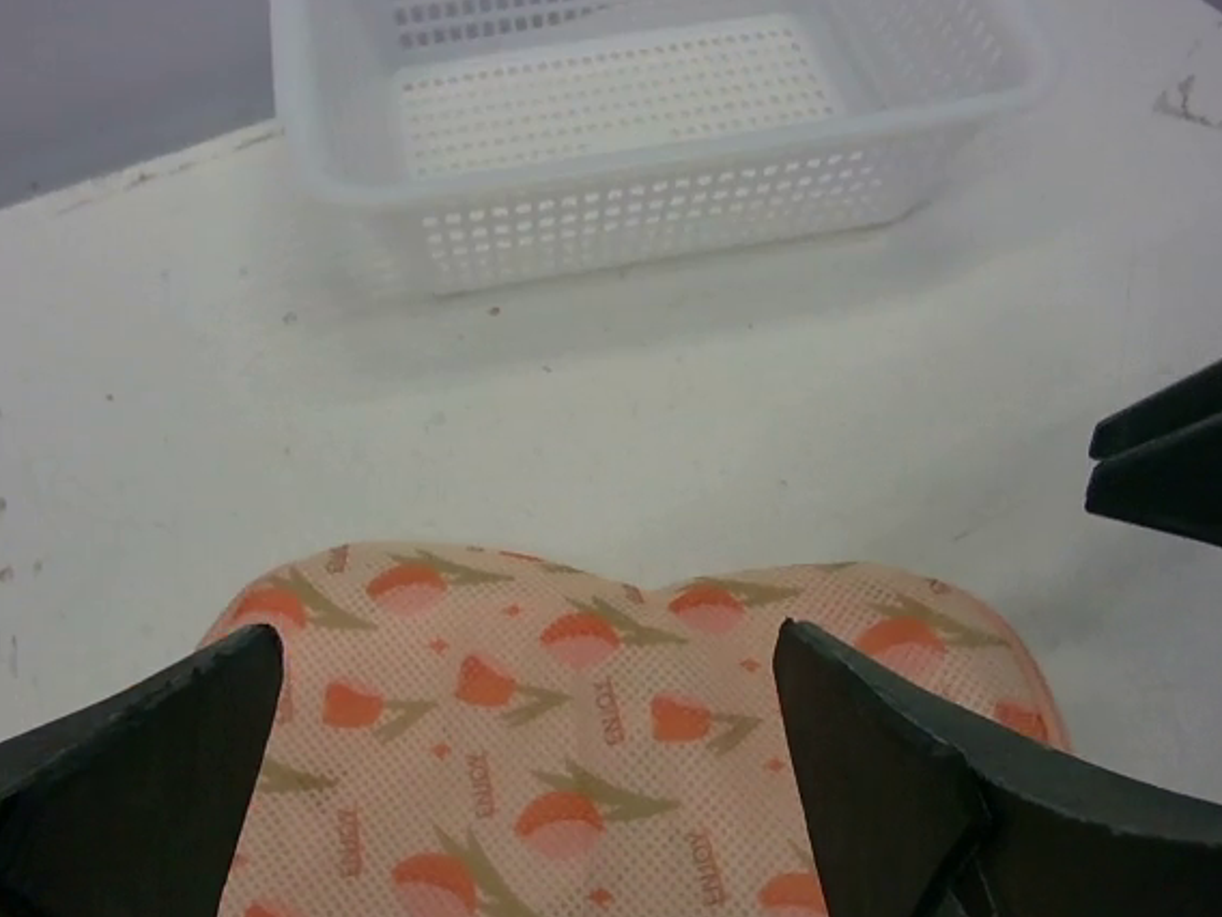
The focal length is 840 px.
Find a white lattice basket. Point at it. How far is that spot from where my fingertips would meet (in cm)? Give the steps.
Where the fingertips would meet: pixel (539, 640), depth ≈ 14.8 cm
White lattice basket: pixel (502, 130), depth ≈ 50.3 cm
Ahead = object depth - fingertip depth = 50.3 - 14.8 = 35.5 cm
Right of the fingertips ≈ -4.2 cm
Down from the fingertips ≈ -24.8 cm
Total distance = √(ahead² + right² + down²) = √(35.5² + (-4.2)² + (-24.8)²) = 43.5 cm
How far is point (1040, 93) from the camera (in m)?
0.367
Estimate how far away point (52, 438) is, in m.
0.408
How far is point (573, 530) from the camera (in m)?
0.380
